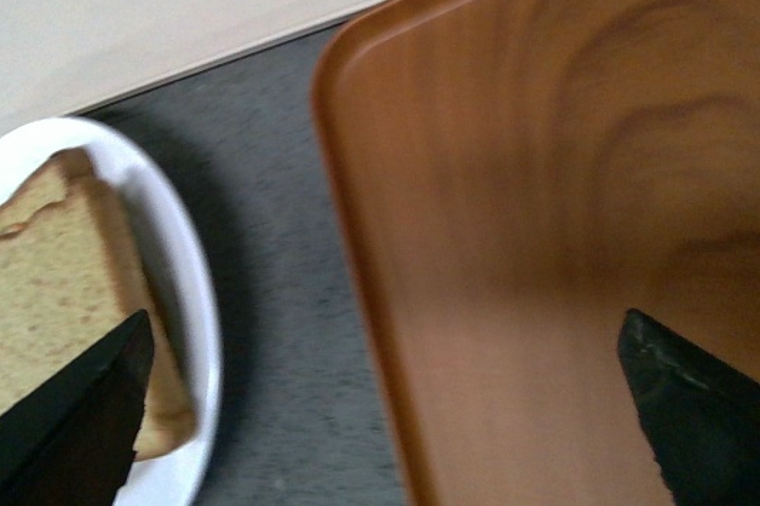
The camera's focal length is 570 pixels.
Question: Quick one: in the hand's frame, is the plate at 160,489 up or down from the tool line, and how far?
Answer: down 16.1 centimetres

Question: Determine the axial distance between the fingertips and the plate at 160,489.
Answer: 7.1 centimetres

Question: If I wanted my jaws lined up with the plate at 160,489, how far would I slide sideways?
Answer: left 8.0 centimetres

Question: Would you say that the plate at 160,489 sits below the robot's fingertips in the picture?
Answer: yes

